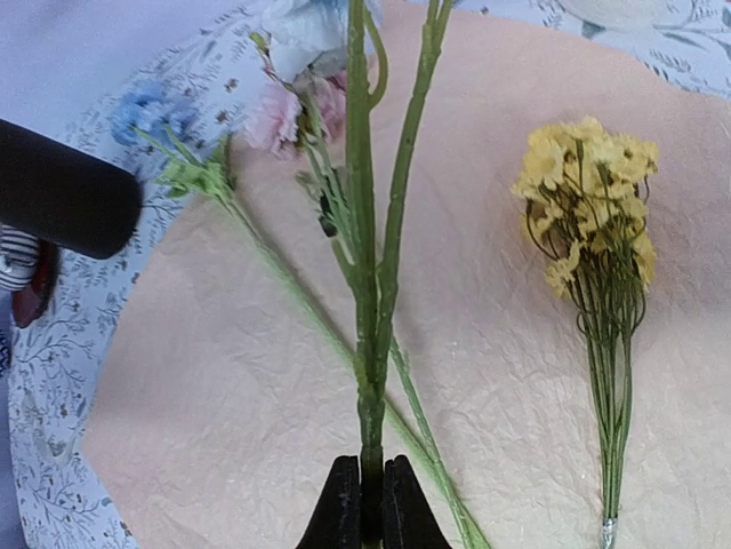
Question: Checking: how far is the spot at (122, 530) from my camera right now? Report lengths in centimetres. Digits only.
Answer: 27.6

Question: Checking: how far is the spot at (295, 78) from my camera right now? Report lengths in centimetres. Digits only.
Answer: 24.4

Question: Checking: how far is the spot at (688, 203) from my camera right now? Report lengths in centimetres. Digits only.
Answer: 18.0

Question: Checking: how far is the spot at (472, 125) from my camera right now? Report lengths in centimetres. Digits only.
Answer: 24.0

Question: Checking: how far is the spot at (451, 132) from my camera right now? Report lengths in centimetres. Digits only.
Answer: 24.4

